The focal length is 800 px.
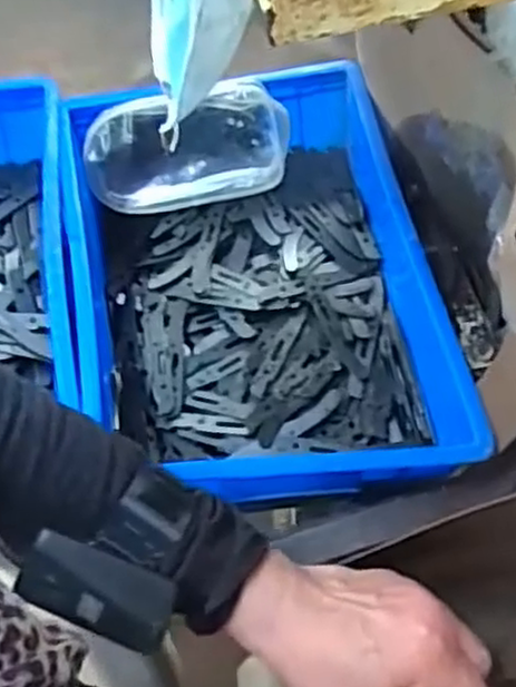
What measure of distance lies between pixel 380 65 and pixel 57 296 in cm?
42.8

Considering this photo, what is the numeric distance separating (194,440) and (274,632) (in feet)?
0.978

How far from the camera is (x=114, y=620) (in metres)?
0.361

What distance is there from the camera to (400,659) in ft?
1.303

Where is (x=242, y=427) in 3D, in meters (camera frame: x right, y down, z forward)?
(-0.013, 0.070, 0.690)

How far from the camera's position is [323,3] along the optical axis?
0.404 metres

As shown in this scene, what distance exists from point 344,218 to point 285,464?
300 mm

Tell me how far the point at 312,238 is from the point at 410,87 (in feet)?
0.757

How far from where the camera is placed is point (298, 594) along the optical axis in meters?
0.419

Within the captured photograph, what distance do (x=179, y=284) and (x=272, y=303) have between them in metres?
0.092

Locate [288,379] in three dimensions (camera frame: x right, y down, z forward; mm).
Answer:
(26, 30, 705)

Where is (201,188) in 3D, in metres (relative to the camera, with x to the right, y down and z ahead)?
(-0.057, -0.158, 0.795)

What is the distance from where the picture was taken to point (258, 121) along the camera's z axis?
75.6cm

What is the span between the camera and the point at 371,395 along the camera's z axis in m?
0.701

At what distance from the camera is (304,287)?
0.744 meters

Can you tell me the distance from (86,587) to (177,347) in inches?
15.28

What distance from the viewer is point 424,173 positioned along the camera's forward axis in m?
0.704

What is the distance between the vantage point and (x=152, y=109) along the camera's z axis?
0.751 metres
